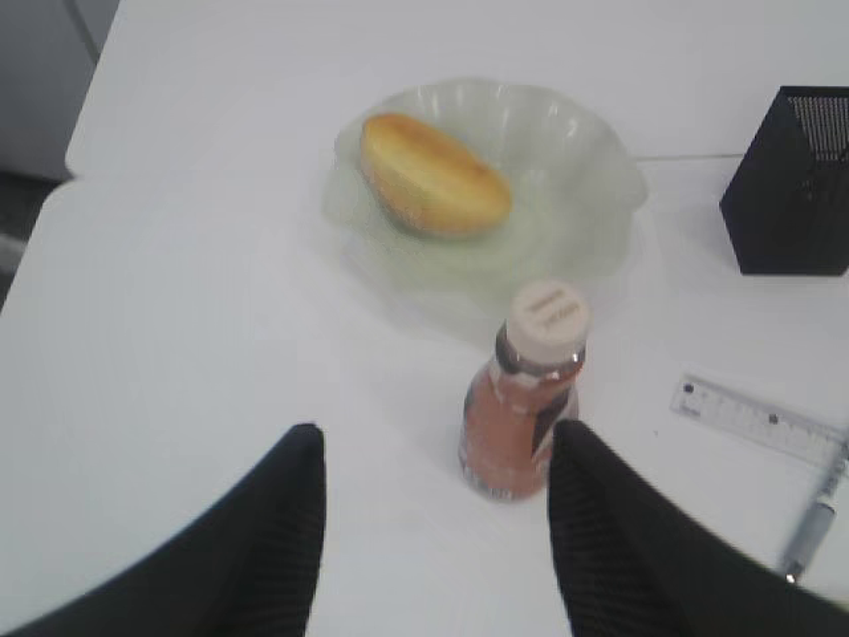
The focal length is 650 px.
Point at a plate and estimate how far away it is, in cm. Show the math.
Pixel: (576, 182)
Edge pixels: (353, 263), (609, 126)
Span in pixels = √((609 − 353)² + (263 − 126)²) = 290 px
Actual span ≈ 20.8 cm
Depth = focal length × actual span / span in pixels = 650 × 20.8 / 290 = 46.6 cm
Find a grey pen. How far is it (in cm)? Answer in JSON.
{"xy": [820, 514], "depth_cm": 36.3}
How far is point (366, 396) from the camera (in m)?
0.412
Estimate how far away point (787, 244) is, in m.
0.435
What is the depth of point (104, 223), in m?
0.494
